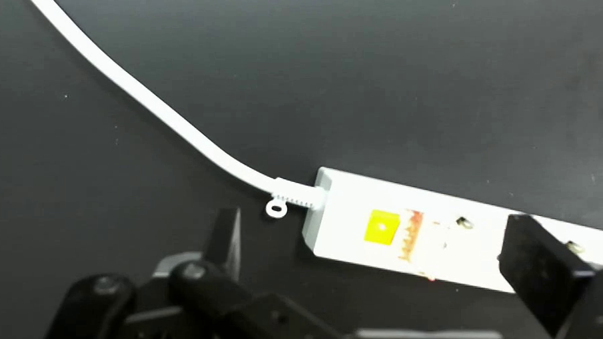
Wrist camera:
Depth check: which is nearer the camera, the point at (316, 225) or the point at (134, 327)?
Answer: the point at (134, 327)
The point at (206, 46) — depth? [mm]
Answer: 295 mm
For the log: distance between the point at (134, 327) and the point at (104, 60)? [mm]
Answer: 212 mm
